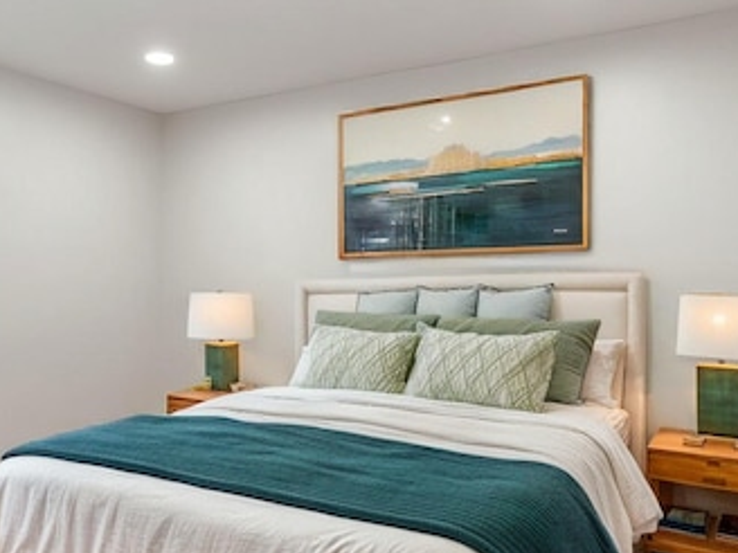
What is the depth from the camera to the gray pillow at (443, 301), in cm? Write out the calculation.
Edges: (416, 303), (477, 301)
True size parallel to the image plane ≈ 32.8 cm
Apparent size = √((477 − 416)² + (303 − 301)²) = 61 px
Focal length ≈ 670 px
Distance from the camera = focal length × true size ÷ apparent size = 670 × 32.8 ÷ 61 = 360.3 cm
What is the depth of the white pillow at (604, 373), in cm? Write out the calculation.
Edges: (610, 338), (601, 406)
True size parallel to the image plane ≈ 32.0 cm
Apparent size = √((610 − 601)² + (406 − 338)²) = 69 px
Distance from the camera = focal length × true size ÷ apparent size = 670 × 32.0 ÷ 69 = 310.7 cm
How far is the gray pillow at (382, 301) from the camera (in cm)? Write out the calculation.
Edges: (356, 301), (416, 301)
True size parallel to the image plane ≈ 34.3 cm
Apparent size = 416 − 356 = 60 px
Distance from the camera = focal length × true size ÷ apparent size = 670 × 34.3 ÷ 60 = 383.0 cm
